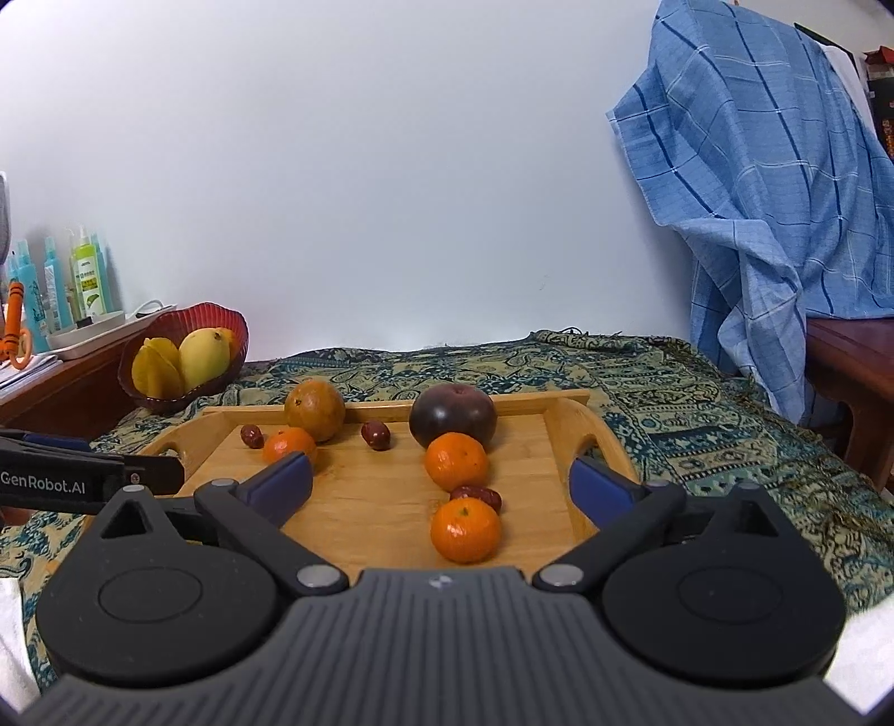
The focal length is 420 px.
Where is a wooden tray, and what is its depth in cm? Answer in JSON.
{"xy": [369, 503], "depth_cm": 26.5}
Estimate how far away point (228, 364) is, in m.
0.518
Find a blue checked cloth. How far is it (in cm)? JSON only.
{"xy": [755, 196], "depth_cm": 43.5}
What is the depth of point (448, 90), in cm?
60.0
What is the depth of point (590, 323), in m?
0.710
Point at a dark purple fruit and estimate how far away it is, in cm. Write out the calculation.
Pixel: (453, 416)
Endpoints: (409, 415), (497, 415)
Apparent size = 497 − 409 = 88 px
Physical size ≈ 6.5 cm
Distance = focal length × physical size ÷ apparent size = 420 × 6.5 ÷ 88 = 31.0 cm
